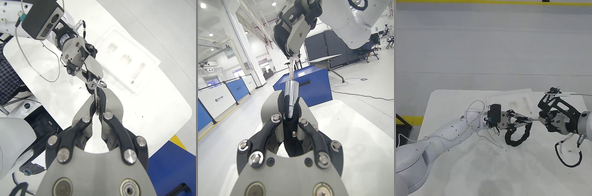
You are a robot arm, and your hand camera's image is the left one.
Tell me the distance from the viewpoint to the key at x=96, y=100. Roughly is fine. Reply in plain English.
Answer: The key at x=96, y=100 has a depth from the camera of 12 centimetres.
real length of the white foam tray at x=130, y=61? Roughly is fine. Reply in plain English.
Answer: Lengthwise, the white foam tray at x=130, y=61 comes in at around 32 centimetres.
Can I get the width of the white foam tray at x=130, y=61? Roughly is fine. Reply in plain English.
Answer: The true width of the white foam tray at x=130, y=61 is 22 centimetres.
I need to know which of the keyhole at x=92, y=85 and the white foam tray at x=130, y=61 is farther from the camera. Reply in plain English.
Answer: Checking the keyhole at x=92, y=85 against the white foam tray at x=130, y=61, the farther from the camera turns out to be the white foam tray.
